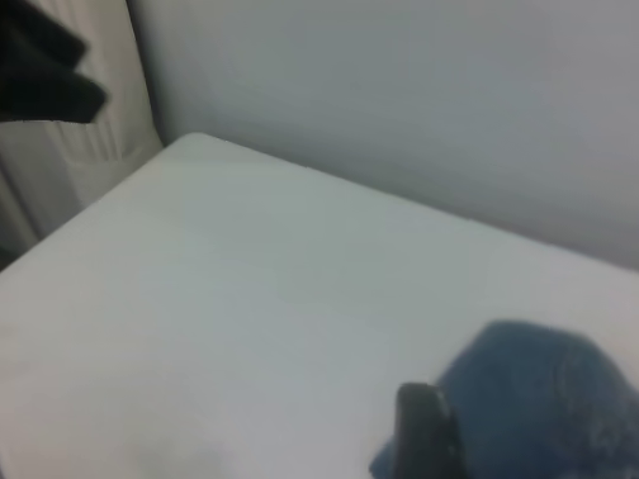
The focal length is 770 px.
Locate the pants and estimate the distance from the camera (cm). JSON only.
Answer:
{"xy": [547, 426], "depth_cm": 66.3}

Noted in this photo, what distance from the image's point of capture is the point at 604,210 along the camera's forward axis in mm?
922

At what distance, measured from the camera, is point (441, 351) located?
817 mm

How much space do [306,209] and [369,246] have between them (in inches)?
4.03

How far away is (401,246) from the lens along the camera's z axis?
3.081 ft

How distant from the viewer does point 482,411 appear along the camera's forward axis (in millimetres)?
699

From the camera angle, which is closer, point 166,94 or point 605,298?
point 605,298

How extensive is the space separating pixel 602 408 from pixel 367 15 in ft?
1.72

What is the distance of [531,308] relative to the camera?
2.772 feet

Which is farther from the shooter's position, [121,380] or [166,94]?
[166,94]

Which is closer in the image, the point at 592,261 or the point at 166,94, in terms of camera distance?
the point at 592,261

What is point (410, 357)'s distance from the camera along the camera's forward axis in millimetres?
814

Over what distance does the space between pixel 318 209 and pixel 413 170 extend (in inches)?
6.45

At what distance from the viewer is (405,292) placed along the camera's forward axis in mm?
884

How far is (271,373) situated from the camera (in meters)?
0.80

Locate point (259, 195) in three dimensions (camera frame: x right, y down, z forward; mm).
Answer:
(-80, -58, 1019)

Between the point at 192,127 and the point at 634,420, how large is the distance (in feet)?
2.94

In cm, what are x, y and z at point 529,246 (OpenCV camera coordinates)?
(24.6, 0.8, 91.4)
